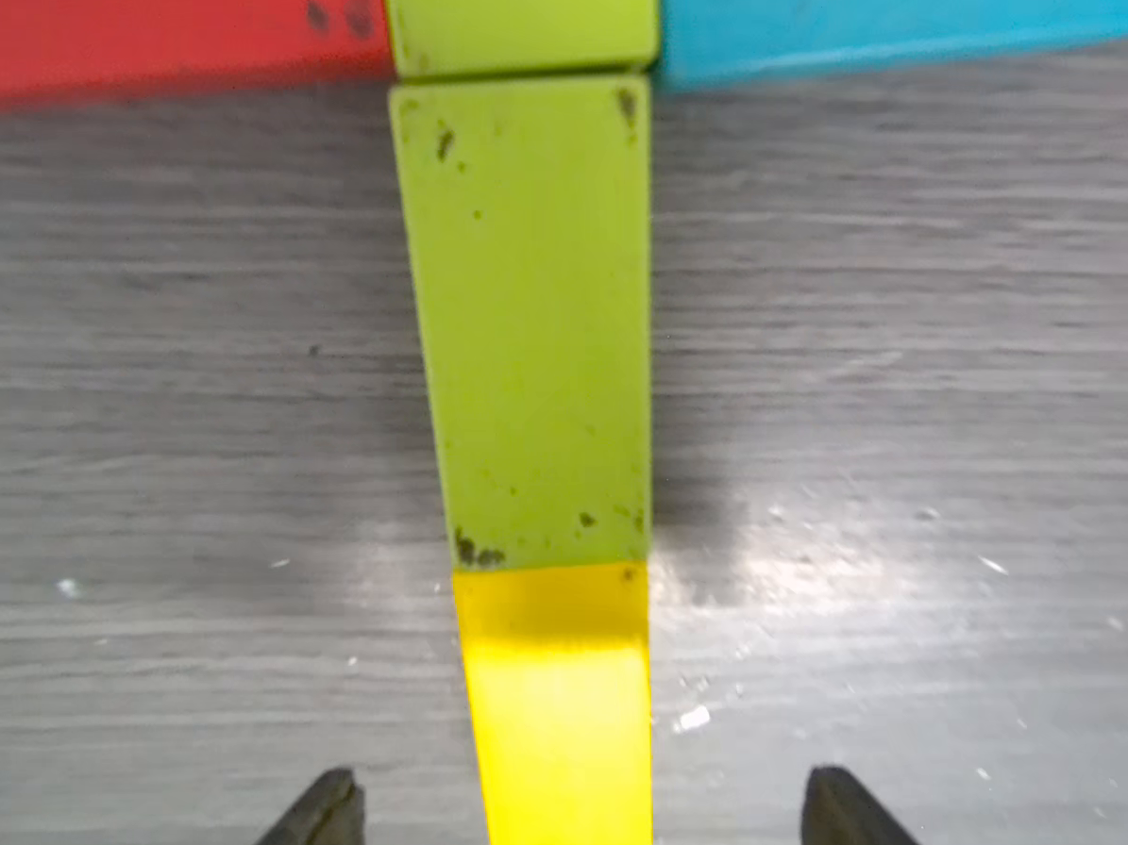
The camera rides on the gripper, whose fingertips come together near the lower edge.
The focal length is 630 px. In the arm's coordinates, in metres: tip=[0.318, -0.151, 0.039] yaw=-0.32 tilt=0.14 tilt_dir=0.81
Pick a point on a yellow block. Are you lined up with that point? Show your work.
Yellow block: pixel (561, 722)
Spot straight below the gripper: (567, 755)
Gap right in the picture ≈ 0.000 m
Gap up in the picture ≈ 0.007 m
Picture right, in the arm's axes = (cos(yaw), sin(yaw)) = (cos(-0.32), sin(-0.32)) = (0.949, -0.315)
Picture up, in the arm's axes = (-sin(yaw), cos(yaw)) = (0.315, 0.949)
Move = gap right × picture right + gap up × picture up = 0.000 × (0.949, -0.315) + 0.007 × (0.315, 0.949) = (0.002, 0.007) m
Goal = tip + move = (0.318, -0.151) + (0.002, 0.007) = (0.320, -0.144) m
Length of the move = √(0.002² + 0.007²) = 0.007 m
Lined up (within 0.02 m)? 0.007 < 0.02, so yes
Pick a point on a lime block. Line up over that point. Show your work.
Lime block: pixel (532, 320)
Spot straight below the gripper: (567, 755)
Gap right in the picture ≈ -0.003 m
Gap up in the picture ≈ 0.067 m
Picture right, in the arm's axes = (cos(yaw), sin(yaw)) = (cos(-0.32), sin(-0.32)) = (0.949, -0.315)
Picture up, in the arm's axes = (-sin(yaw), cos(yaw)) = (0.315, 0.949)
Move = gap right × picture right + gap up × picture up = -0.003 × (0.949, -0.315) + 0.067 × (0.315, 0.949) = (0.018, 0.065) m
Goal = tip + move = (0.318, -0.151) + (0.018, 0.065) = (0.336, -0.086) m
Length of the move = √(0.018² + 0.065²) = 0.067 m
Lined up before moving (within 0.02 m)? 0.067 ≥ 0.02, so no
